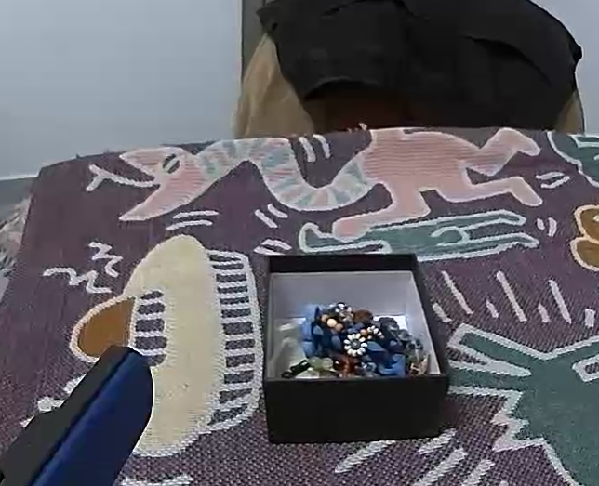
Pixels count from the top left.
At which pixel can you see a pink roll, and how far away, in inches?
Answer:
No pink roll in view.
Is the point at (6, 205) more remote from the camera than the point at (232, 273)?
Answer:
Yes.
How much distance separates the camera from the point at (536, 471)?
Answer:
12.2 inches.
